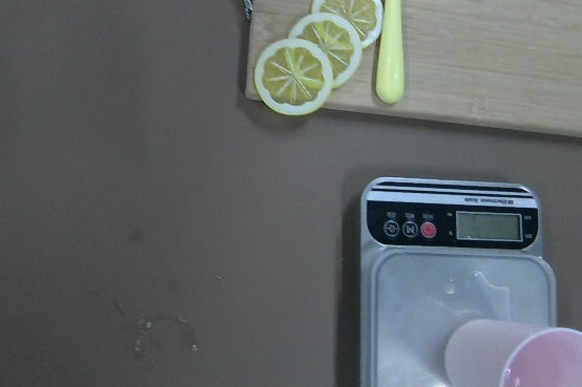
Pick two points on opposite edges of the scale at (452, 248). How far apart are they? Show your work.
True span ≈ 14.6 cm
Edges: (362, 301), (555, 302)
Apparent span = sqrt((555 - 362)^2 + (302 - 301)^2) = 193 px
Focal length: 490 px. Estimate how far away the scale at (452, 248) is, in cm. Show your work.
Depth = focal length * true span / apparent span = 490 * 14.6 / 193 = 37.1 cm
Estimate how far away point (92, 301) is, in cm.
35.9
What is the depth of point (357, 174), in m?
0.39
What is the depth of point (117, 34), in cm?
37.7
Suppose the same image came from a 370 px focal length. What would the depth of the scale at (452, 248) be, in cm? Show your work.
Depth = focal length * true span / apparent span = 370 * 14.6 / 193 = 28.0 cm
